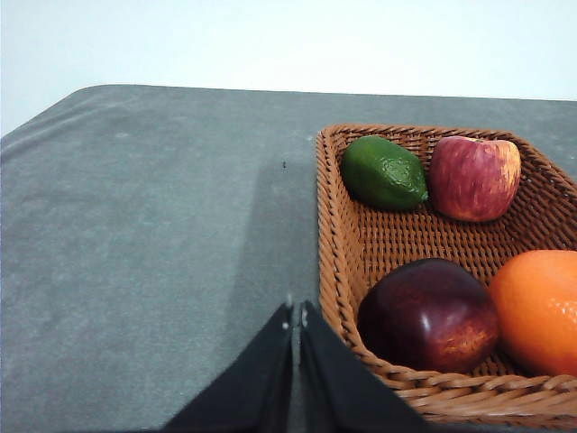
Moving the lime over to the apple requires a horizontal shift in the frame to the right.
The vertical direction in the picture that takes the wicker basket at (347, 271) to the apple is up.
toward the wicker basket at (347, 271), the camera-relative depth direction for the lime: closer
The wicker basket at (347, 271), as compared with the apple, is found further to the left in the image.
